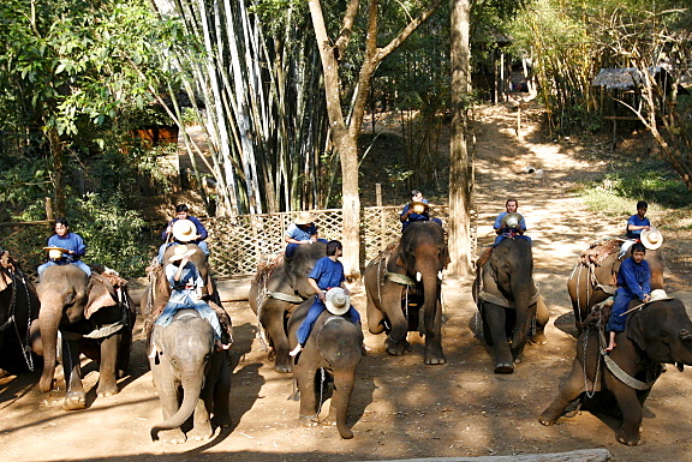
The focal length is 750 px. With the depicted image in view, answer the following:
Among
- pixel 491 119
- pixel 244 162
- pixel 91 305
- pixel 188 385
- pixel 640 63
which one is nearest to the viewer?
pixel 188 385

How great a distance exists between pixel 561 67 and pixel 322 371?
990 inches

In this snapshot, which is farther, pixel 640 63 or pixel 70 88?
pixel 640 63

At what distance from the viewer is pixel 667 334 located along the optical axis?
590 cm

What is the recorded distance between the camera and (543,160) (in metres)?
29.1

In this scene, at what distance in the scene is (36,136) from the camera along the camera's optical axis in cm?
1438

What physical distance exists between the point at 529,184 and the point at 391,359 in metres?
17.6

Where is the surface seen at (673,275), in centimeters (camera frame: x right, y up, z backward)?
(572, -77, -1265)

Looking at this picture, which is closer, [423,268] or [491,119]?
[423,268]

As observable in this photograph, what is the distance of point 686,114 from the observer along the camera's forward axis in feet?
71.9

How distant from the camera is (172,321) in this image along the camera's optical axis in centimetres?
668

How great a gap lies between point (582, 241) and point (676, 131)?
470 centimetres

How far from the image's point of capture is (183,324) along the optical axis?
659 cm

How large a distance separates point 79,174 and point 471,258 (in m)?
9.01

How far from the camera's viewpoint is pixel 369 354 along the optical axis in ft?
31.4

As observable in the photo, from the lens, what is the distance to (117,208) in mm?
14509

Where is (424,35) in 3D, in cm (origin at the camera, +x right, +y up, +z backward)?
(203, 496, -1944)

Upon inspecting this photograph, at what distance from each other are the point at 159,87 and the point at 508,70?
2766 centimetres

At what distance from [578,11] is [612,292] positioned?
13741 millimetres

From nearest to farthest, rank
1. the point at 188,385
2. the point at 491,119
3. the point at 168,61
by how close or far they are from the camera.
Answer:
the point at 188,385
the point at 168,61
the point at 491,119

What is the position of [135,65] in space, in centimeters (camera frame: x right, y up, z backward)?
(-291, 228, -1093)

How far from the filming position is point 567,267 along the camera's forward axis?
45.2ft

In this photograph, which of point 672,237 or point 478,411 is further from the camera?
point 672,237
